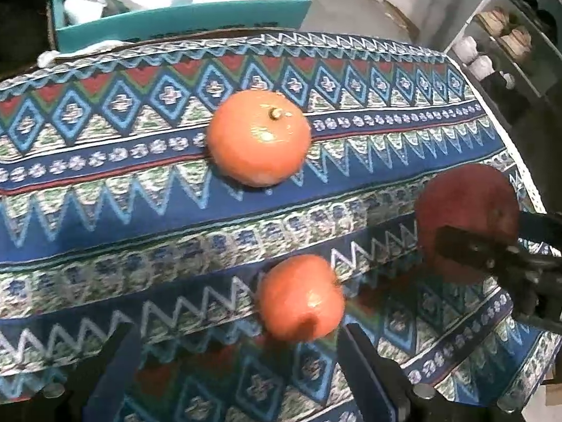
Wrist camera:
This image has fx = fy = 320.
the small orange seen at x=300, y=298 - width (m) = 0.044
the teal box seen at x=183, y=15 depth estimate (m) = 0.297
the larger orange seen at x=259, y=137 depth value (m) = 0.166
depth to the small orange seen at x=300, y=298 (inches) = 5.8
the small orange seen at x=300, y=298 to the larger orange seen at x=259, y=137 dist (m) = 0.088
